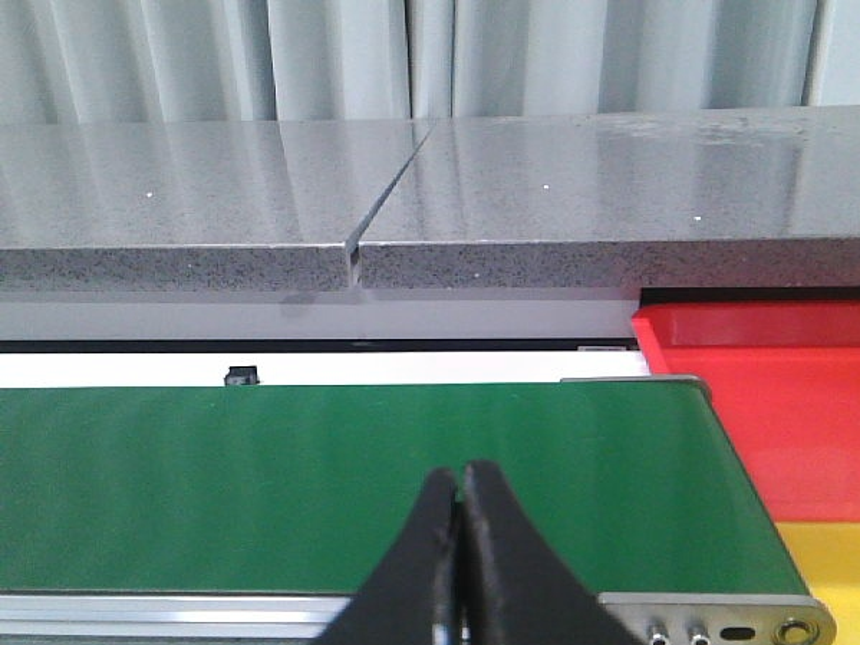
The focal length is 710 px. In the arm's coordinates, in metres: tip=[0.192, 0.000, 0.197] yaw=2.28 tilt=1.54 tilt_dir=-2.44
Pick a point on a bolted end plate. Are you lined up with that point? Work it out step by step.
Bolted end plate: at (718, 625)
Spot straight below the gripper: below the picture
Error right in the picture ≈ 0.084 m
Error up in the picture ≈ 0.094 m
Picture right, in the arm's axes = (cos(yaw), sin(yaw)) = (cos(2.28), sin(2.28)) = (-0.651, 0.759)
Picture up, in the arm's axes = (-sin(yaw), cos(yaw)) = (-0.759, -0.651)
Move = error right · picture right + error up · picture up = 0.084 · (-0.651, 0.759) + 0.094 · (-0.759, -0.651) = (-0.126, 0.003) m
Goal = tip + move = (0.192, 0.000) + (-0.126, 0.003) = (0.066, 0.003) m
Distance to move = √((-0.126)² + 0.003²) = 0.126 m
Lined up (within 0.02 m)? 0.126 ≥ 0.02, so no
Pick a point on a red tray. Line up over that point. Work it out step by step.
Red tray: at (804, 417)
Spot straight below the gripper: below the picture
Error right in the picture ≈ 0.220 m
Error up in the picture ≈ 0.313 m
Picture right, in the arm's axes = (cos(yaw), sin(yaw)) = (cos(2.28), sin(2.28)) = (-0.651, 0.759)
Picture up, in the arm's axes = (-sin(yaw), cos(yaw)) = (-0.759, -0.651)
Move = error right · picture right + error up · picture up = 0.220 · (-0.651, 0.759) + 0.313 · (-0.759, -0.651) = (-0.381, -0.037) m
Goal = tip + move = (0.192, 0.000) + (-0.381, -0.037) = (-0.189, -0.037) m
Distance to move = √((-0.381)² + (-0.037)²) = 0.383 m
Lined up already (within 0.02 m)? 0.383 ≥ 0.02, so no
